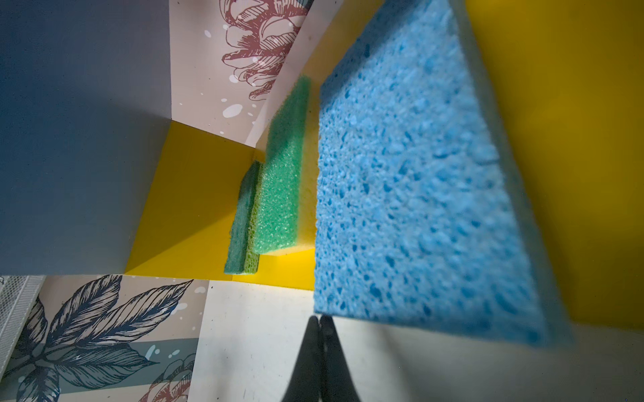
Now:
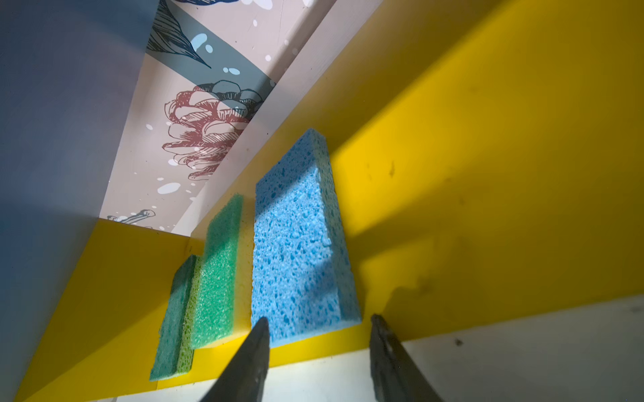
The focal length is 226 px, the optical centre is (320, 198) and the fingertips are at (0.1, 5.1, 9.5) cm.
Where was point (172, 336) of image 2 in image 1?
[239, 238]
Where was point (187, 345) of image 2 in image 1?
[251, 249]
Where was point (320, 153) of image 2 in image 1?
out of view
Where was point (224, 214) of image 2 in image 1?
[287, 106]
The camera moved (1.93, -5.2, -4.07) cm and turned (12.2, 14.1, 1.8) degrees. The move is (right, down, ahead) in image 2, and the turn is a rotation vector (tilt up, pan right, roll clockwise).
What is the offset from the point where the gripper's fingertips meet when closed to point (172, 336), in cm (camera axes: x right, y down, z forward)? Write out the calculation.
Match in image 1: (239, 238)
Lens distortion: small, but non-square pixels can throw off triangulation
Depth by eye: about 24.3 cm
Right of the camera: about -15.9 cm
Down from the camera: about 13.9 cm
Offset = (right, down, depth) - fingertips = (-15.9, 13.9, 24.3) - (0.1, 5.1, 9.5) = (-16.0, 8.8, 14.8) cm
Would the fingertips close on that exact spot? no
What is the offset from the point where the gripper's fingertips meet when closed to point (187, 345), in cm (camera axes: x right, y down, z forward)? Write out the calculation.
Match in image 1: (251, 249)
Lens distortion: small, but non-square pixels can throw off triangulation
Depth by eye: about 23.1 cm
Right of the camera: about -13.6 cm
Down from the camera: about 14.0 cm
Offset = (right, down, depth) - fingertips = (-13.6, 14.0, 23.1) - (0.1, 5.1, 9.5) = (-13.7, 8.9, 13.6) cm
Would the fingertips close on that exact spot? no
